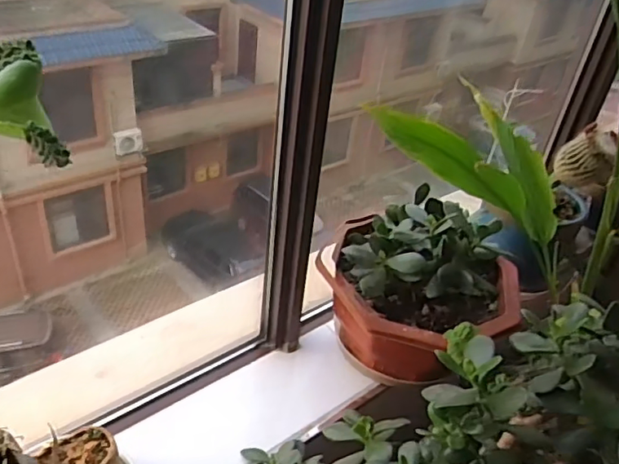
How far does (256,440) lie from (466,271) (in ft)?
1.402

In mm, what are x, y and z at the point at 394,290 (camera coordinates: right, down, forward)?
(115, 81, 763)

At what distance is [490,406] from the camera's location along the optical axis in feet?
1.827

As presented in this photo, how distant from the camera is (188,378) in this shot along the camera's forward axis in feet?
2.538

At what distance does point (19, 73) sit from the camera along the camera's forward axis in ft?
1.057

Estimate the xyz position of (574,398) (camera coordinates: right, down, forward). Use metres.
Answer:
(0.272, 0.172, 0.580)

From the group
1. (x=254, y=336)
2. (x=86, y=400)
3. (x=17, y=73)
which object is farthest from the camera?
(x=254, y=336)

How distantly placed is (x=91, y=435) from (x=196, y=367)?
189 mm

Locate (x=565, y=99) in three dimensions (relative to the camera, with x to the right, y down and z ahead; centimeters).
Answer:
(48.3, -25.1, 108.0)

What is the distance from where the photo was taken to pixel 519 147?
29.82 inches

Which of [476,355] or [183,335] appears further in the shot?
[183,335]

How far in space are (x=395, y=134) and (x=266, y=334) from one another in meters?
0.360

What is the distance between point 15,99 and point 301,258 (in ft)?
1.531

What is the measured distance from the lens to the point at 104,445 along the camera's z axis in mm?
605

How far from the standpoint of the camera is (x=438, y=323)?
732mm

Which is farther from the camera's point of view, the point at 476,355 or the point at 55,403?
the point at 55,403

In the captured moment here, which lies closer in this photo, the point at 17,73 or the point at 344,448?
the point at 17,73

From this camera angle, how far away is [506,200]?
0.685 m

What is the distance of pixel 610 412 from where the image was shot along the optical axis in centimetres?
55.4

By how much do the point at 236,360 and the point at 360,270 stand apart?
23.7 cm

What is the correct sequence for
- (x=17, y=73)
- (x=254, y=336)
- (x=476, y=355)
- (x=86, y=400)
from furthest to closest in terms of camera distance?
(x=254, y=336) → (x=86, y=400) → (x=476, y=355) → (x=17, y=73)

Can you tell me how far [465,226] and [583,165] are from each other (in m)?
0.270

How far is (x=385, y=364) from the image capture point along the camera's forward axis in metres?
0.780
